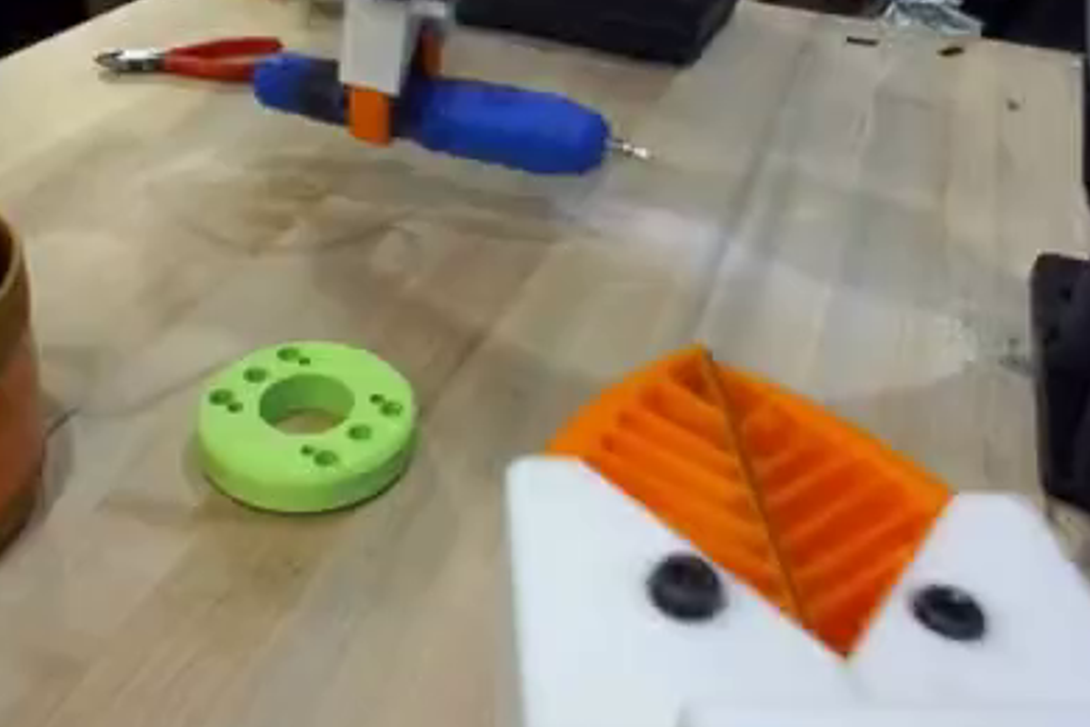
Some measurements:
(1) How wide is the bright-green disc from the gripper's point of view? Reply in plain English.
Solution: The width across the bright-green disc works out to 8.4 cm.
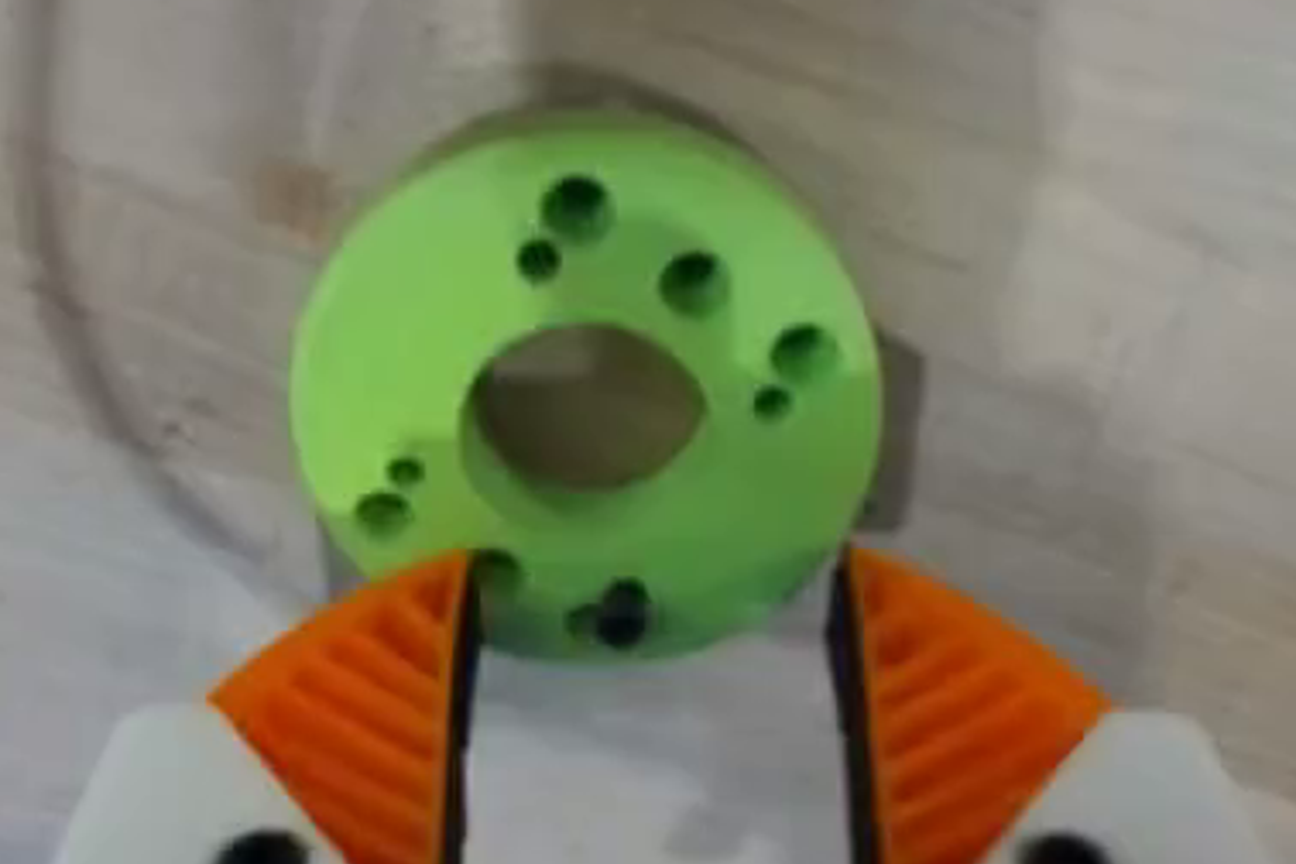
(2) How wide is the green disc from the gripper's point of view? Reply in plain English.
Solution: The width across the green disc works out to 8.6 cm.
